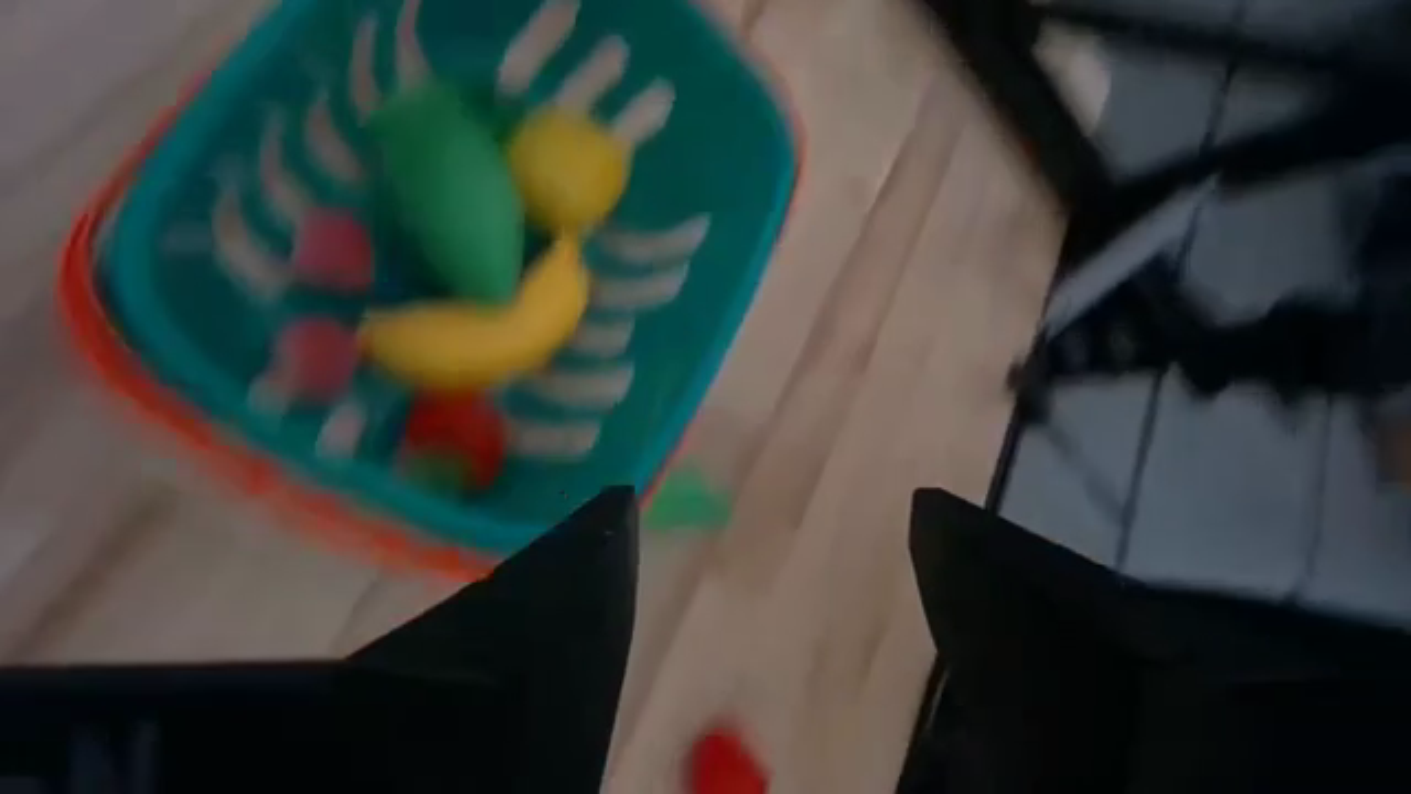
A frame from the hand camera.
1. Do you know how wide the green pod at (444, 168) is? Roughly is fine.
0.04 m
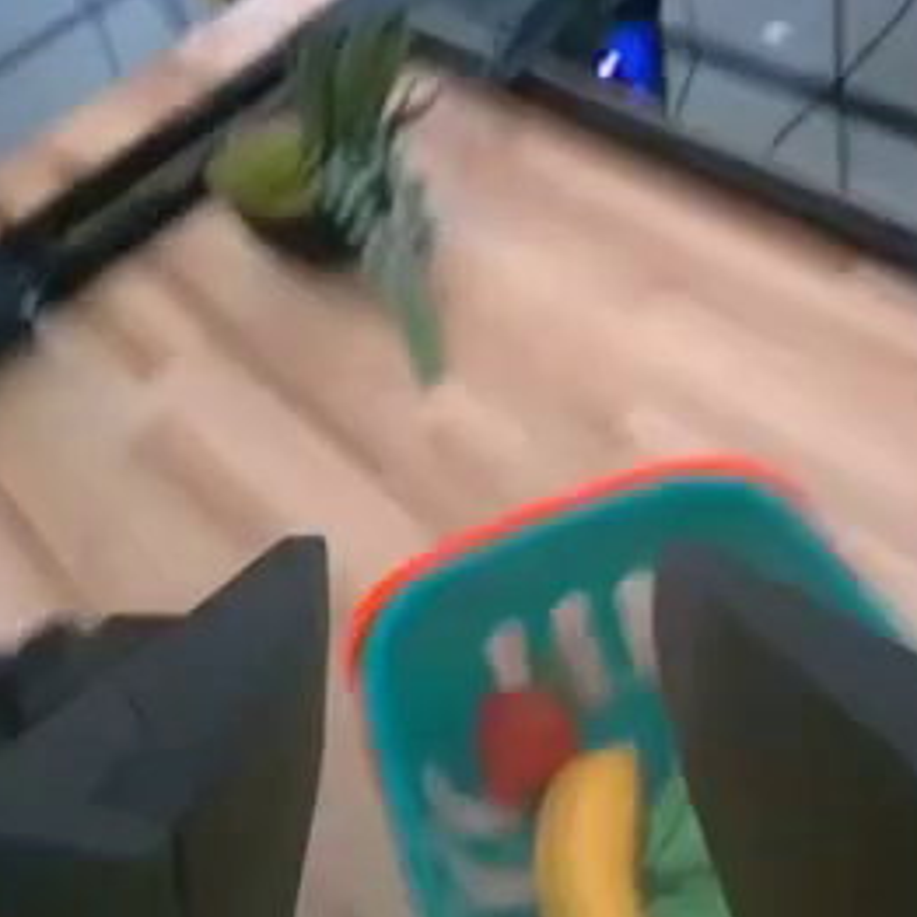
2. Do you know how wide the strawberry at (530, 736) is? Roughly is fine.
0.03 m
